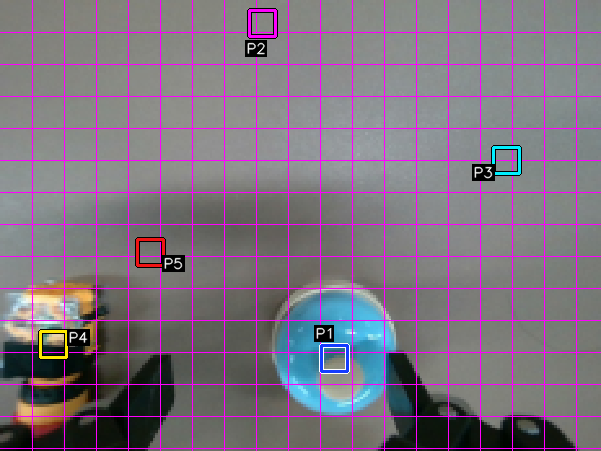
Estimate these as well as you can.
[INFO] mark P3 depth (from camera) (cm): 18.6
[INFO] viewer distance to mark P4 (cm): 16.9
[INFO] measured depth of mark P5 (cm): 19.1
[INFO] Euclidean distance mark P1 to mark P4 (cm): 13.1
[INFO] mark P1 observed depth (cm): 16.0
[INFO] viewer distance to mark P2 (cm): 17.7
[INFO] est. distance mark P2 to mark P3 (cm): 14.1
